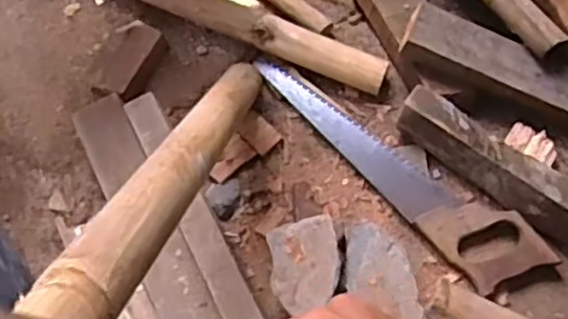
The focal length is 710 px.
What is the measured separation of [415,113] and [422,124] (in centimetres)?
1.7

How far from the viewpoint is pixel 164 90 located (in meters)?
0.92

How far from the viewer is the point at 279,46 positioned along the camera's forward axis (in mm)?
871

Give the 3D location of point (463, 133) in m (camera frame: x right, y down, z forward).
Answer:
(0.204, -0.030, 0.794)

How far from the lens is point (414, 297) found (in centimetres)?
74.5

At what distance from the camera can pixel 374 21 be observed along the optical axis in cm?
89.4

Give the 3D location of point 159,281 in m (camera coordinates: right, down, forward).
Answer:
(-0.135, 0.132, 0.800)

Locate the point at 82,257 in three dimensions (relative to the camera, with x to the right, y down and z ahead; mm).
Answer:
(-108, 52, 394)

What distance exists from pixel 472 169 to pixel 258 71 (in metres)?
0.29

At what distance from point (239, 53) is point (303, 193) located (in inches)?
8.02

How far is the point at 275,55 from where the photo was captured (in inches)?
34.60

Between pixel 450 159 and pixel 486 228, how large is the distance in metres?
0.09

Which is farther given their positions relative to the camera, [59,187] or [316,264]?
[59,187]

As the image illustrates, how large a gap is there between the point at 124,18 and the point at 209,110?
1.028 feet

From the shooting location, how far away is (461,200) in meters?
0.83

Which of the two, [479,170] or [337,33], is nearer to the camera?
[479,170]

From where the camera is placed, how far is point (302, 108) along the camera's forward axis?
2.903 ft

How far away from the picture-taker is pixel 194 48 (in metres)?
0.92

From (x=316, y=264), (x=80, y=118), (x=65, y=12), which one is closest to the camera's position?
(x=316, y=264)

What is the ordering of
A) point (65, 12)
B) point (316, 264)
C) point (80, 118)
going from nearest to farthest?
point (316, 264) < point (80, 118) < point (65, 12)

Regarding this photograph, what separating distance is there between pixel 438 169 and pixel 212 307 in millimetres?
307

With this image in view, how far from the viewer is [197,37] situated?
0.92m
